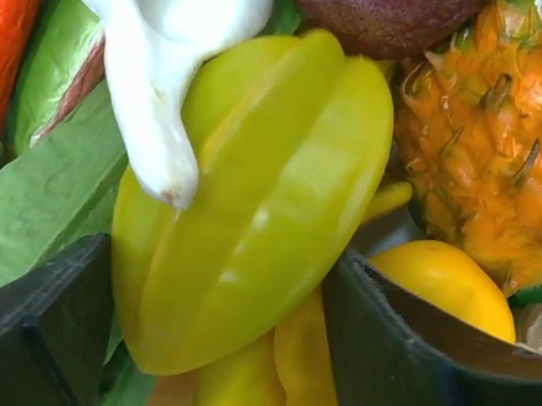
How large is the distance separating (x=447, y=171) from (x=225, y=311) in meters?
0.083

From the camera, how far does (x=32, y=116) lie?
0.162 metres

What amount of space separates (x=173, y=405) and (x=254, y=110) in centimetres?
12.9

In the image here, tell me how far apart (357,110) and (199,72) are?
1.64 inches

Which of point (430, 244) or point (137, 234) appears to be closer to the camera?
point (137, 234)

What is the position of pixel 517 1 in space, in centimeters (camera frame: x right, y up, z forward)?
(6.5, 5.3, 14.4)

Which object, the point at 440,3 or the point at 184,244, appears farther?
the point at 440,3

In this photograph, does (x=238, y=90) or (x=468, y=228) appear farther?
(x=468, y=228)

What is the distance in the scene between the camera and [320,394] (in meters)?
0.140

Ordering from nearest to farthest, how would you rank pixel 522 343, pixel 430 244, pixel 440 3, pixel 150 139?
pixel 150 139 → pixel 440 3 → pixel 430 244 → pixel 522 343

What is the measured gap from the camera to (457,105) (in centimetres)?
15.9

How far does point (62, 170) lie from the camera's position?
0.154m

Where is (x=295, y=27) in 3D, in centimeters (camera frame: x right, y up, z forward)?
(0.7, 5.1, 15.7)

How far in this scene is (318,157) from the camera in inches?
4.63

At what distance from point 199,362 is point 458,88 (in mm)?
105

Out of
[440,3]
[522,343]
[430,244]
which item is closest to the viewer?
[440,3]

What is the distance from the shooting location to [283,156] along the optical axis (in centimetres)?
11.6

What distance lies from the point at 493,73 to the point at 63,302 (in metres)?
0.124

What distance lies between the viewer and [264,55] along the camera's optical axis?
0.407 feet

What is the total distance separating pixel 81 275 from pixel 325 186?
2.16 inches

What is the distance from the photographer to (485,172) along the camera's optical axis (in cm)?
15.5

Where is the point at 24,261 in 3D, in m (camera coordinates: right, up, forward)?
(-0.070, -0.017, 0.147)

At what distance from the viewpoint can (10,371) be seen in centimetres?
7.3
